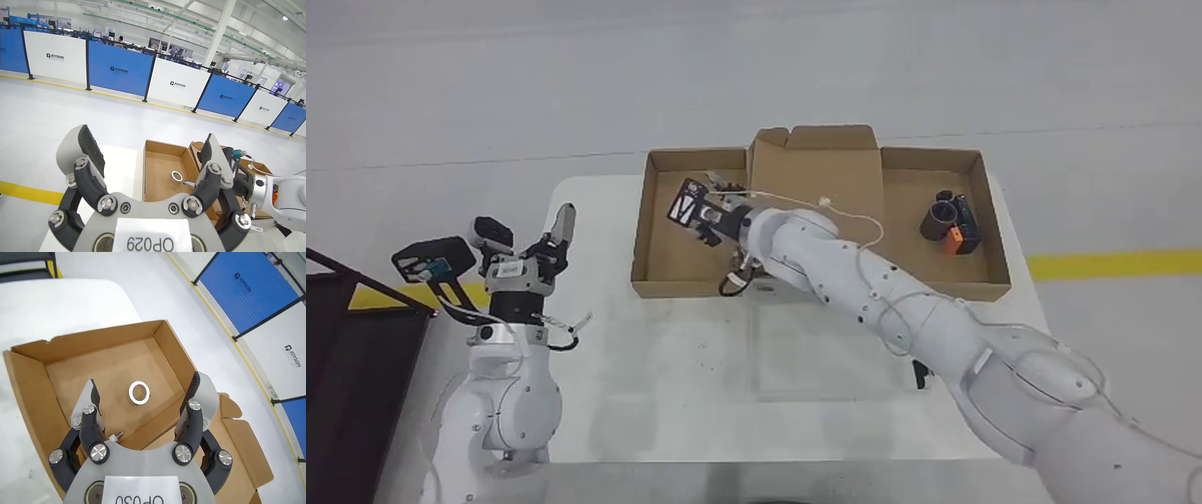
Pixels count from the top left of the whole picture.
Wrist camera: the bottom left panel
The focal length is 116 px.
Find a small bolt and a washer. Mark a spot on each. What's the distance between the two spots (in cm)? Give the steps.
Small bolt: pixel (117, 436), depth ≈ 22.2 cm
Washer: pixel (130, 392), depth ≈ 25.7 cm
Difference across the image ≈ 8.2 cm
Depth difference = 25.7 − 22.2 = 3.5 cm
Distance = √(difference across the image² + depth difference²) = √(8.2² + 3.5²) = 8.9 cm
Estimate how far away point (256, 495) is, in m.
0.25
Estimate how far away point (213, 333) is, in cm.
178.6
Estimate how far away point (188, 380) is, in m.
0.31
